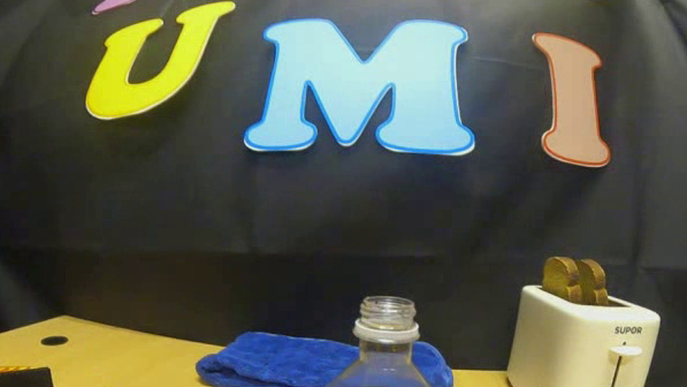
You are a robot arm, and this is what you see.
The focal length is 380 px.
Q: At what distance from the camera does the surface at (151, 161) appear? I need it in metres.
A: 0.592 m
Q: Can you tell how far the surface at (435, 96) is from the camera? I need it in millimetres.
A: 561 mm
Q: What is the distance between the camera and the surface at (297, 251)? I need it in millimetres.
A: 535 mm
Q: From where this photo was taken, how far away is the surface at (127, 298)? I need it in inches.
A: 22.4 in
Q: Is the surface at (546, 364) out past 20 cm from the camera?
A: yes
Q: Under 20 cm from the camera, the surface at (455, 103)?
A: no
